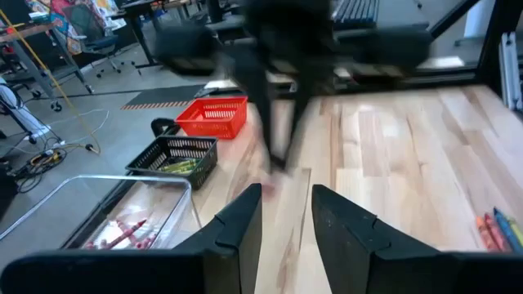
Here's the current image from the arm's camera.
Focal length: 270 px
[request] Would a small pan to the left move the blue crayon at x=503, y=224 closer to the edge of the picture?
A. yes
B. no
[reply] A
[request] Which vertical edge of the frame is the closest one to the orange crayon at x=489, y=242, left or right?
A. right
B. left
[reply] A
